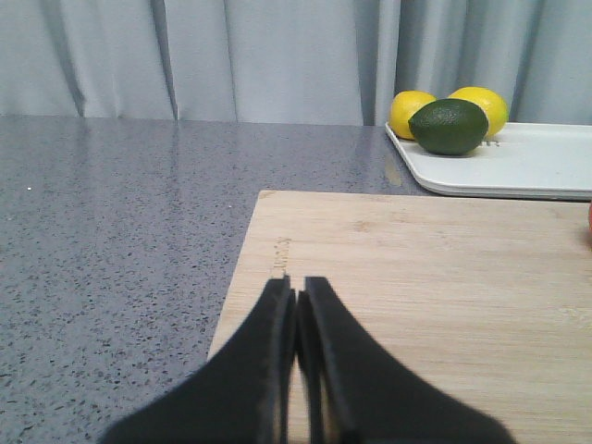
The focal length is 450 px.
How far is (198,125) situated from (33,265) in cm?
39.2

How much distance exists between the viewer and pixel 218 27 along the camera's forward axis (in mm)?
623

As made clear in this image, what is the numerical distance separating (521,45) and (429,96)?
0.645 feet

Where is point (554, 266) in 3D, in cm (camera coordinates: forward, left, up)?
(27.9, -15.7, -4.0)

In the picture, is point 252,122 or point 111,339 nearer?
point 111,339

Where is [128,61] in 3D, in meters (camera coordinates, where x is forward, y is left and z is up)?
(0.638, 0.236, 0.195)

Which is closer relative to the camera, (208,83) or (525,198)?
(525,198)

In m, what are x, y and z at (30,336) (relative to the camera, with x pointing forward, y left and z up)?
(0.233, 0.136, -0.069)

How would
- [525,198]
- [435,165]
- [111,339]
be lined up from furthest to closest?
[435,165]
[525,198]
[111,339]

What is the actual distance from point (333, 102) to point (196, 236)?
0.396 m

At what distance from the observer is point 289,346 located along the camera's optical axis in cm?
10.0

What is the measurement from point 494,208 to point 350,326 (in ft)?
1.005

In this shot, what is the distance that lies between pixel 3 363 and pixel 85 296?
0.057 m

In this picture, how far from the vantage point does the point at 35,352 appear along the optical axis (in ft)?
0.728

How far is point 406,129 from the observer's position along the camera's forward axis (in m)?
0.572

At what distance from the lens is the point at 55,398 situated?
7.74 inches

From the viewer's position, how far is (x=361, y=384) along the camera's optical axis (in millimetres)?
70

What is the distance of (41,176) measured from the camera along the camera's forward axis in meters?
0.448

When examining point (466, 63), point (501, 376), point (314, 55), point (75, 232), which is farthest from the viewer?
point (466, 63)

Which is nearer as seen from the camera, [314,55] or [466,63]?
[314,55]

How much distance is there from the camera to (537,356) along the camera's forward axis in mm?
205

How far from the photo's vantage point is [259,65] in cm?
64.7

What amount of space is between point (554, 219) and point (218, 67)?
0.475 m
